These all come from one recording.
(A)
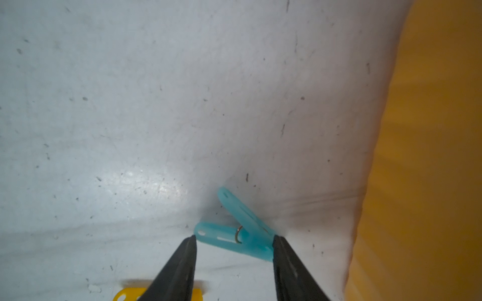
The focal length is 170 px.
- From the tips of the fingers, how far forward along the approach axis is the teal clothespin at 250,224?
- ~1.0 cm
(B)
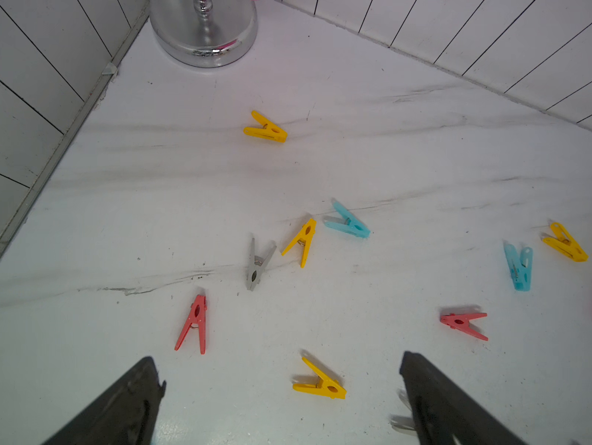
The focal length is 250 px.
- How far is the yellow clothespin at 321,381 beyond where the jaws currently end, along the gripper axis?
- ~10.5 cm
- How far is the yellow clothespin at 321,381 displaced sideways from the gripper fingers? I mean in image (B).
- right: 5.3 cm
